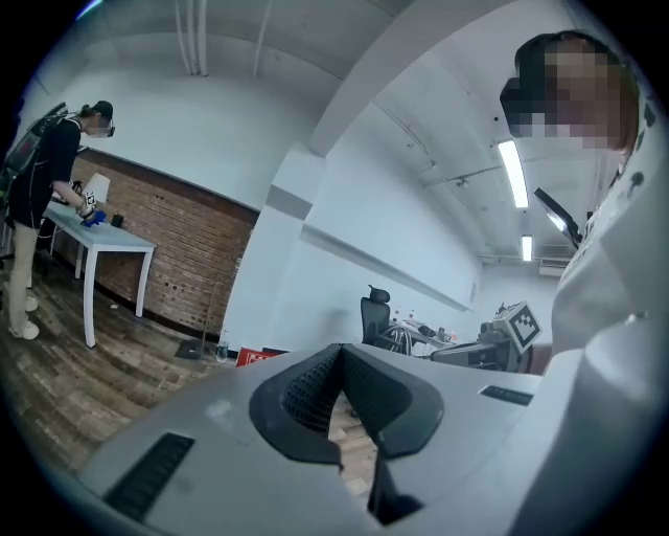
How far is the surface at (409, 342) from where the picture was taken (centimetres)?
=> Around 128.0 centimetres
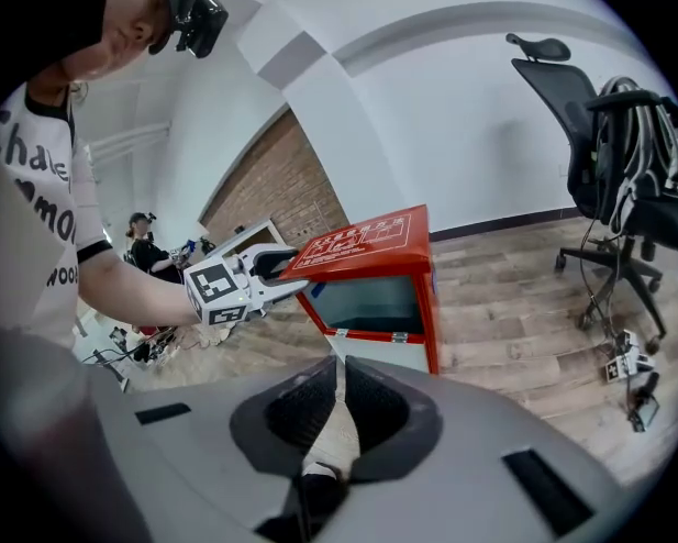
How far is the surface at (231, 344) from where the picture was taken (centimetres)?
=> Around 130.7 centimetres
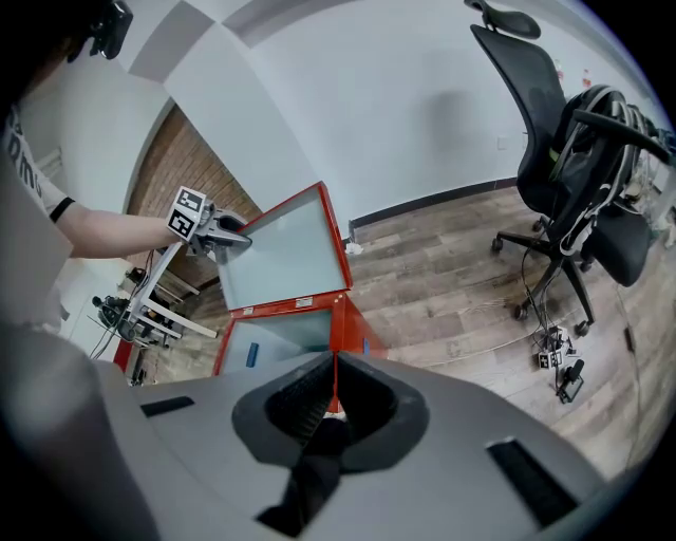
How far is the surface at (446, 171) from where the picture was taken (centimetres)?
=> Around 82.9 centimetres
